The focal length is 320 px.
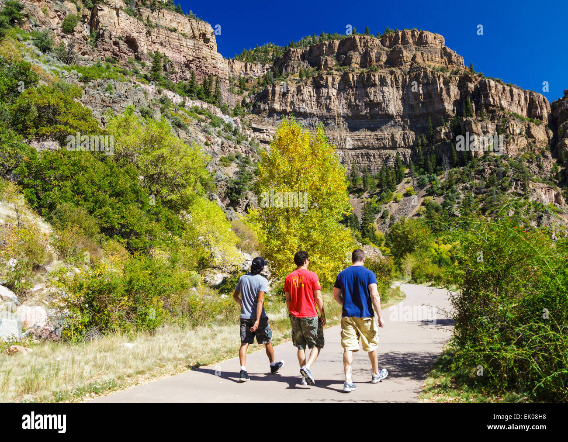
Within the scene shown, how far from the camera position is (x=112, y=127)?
2762cm

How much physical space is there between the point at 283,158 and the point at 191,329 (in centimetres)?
791

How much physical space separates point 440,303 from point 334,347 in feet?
35.3

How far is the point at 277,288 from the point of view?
16.1 meters

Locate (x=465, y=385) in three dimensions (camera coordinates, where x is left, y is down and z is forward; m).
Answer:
(-2.47, 2.22, 4.28)

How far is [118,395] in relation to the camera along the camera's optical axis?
4.50 m

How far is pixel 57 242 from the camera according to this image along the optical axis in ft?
49.6

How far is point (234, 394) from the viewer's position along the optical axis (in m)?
4.36

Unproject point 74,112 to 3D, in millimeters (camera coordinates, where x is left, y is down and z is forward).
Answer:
(17469, -9036, 26375)

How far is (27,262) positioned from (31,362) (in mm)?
8313

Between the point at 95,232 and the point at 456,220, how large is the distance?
1847 centimetres

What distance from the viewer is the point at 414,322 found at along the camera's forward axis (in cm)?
1140

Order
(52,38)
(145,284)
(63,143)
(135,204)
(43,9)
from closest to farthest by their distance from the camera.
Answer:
(145,284)
(135,204)
(63,143)
(52,38)
(43,9)

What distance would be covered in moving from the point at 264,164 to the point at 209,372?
1016cm

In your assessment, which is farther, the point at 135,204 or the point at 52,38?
the point at 52,38

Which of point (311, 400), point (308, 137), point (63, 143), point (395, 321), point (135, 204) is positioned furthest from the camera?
point (63, 143)

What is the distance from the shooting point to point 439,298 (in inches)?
740

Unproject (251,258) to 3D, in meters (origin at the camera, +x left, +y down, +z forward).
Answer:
(3.24, 3.77, 31.45)

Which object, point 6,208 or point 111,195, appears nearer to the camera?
point 6,208

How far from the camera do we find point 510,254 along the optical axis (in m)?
4.54

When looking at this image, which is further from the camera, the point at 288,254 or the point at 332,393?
the point at 288,254

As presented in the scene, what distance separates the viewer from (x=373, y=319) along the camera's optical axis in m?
4.89
